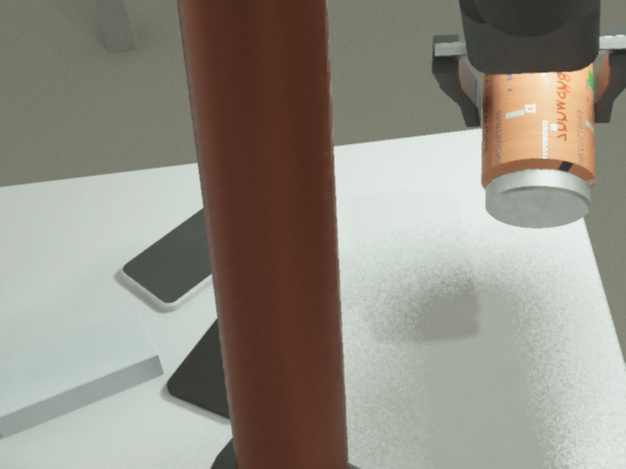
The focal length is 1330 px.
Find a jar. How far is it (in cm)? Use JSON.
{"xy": [538, 148], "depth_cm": 85.8}
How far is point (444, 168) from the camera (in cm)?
116.8
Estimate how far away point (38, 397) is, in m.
1.003
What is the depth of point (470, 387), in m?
0.993
